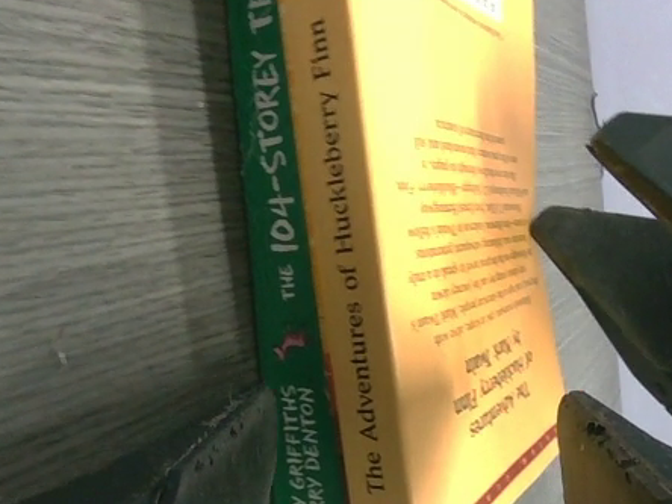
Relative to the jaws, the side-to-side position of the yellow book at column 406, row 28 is 0.1 cm left.
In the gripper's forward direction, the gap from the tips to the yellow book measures 5.9 cm.
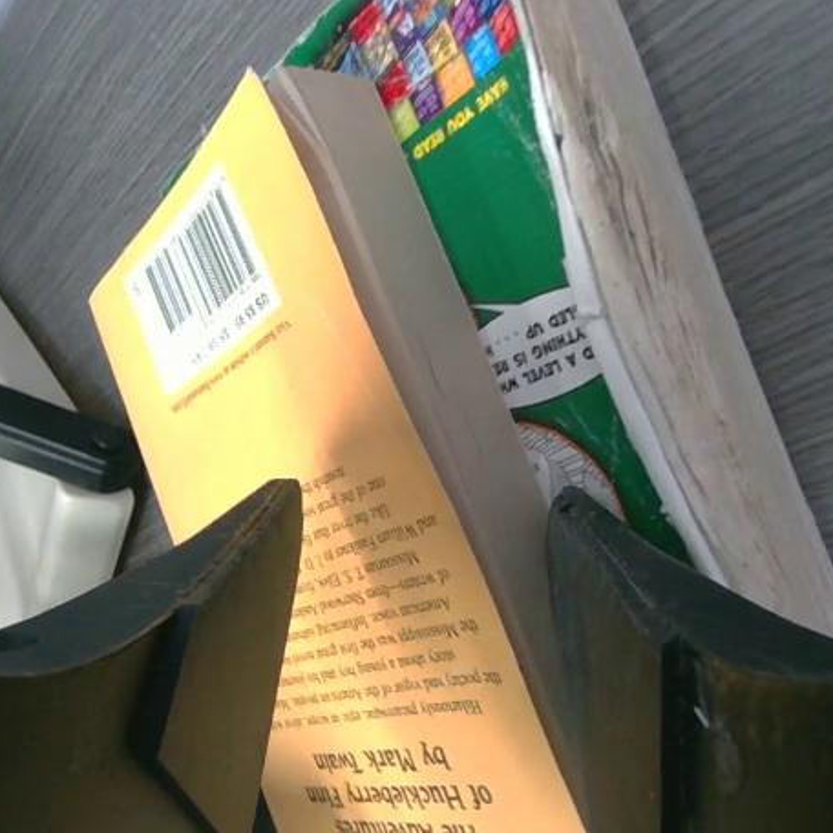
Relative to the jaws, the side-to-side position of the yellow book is 2.6 cm left.
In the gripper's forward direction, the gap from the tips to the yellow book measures 3.0 cm.
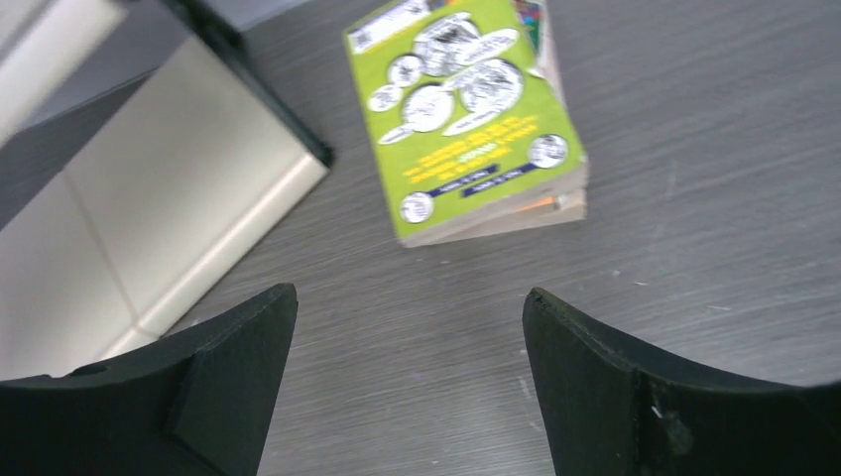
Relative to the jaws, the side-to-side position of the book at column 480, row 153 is 4.6 cm right.
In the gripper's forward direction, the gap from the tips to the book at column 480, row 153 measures 14.5 cm.
